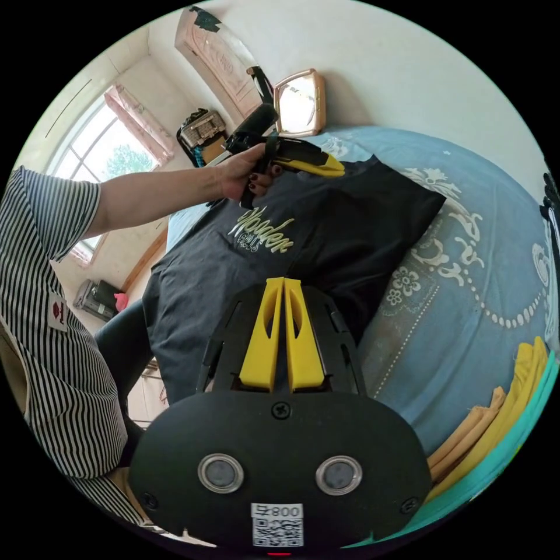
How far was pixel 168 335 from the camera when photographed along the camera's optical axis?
0.315 meters

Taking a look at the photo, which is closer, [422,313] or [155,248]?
[422,313]

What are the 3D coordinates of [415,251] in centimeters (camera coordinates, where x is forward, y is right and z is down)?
(19.6, 19.9, -5.0)

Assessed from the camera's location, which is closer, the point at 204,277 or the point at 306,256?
the point at 306,256

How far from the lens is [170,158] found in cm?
206.0

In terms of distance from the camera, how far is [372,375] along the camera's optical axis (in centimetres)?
15.1

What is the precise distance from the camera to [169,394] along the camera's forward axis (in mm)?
237

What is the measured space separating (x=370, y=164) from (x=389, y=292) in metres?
0.331

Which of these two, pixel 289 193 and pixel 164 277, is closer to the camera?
pixel 289 193

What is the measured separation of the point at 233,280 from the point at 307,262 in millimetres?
148

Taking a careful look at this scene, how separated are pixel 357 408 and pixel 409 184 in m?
0.387

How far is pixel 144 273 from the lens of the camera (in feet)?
9.315

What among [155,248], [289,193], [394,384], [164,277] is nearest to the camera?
[394,384]

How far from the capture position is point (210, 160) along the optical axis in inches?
76.46

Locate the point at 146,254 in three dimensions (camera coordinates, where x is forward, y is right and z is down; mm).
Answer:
(2986, -3194, -706)

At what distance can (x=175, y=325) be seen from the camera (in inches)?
12.52

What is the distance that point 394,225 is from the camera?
219mm

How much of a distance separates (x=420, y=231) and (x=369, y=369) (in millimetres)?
221

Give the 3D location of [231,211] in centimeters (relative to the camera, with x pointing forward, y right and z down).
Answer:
(49.0, -16.8, -23.8)

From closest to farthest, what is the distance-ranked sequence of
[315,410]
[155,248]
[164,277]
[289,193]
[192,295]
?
[315,410]
[192,295]
[289,193]
[164,277]
[155,248]

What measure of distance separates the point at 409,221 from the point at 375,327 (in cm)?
18.4

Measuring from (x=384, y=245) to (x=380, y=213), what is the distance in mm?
73

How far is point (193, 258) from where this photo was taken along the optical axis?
435 mm
